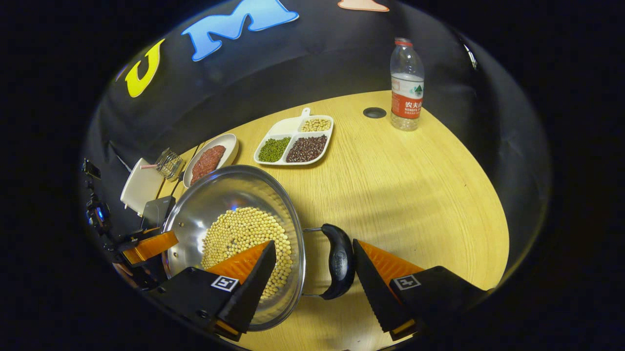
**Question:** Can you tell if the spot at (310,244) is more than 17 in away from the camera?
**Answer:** No.

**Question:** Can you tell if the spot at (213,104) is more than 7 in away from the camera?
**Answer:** Yes.

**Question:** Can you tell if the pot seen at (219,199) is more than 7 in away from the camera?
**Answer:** Yes.

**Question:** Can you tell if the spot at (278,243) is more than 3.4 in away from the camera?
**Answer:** Yes.

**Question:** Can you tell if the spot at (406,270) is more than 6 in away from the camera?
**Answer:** No.

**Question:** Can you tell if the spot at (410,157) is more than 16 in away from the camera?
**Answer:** No.

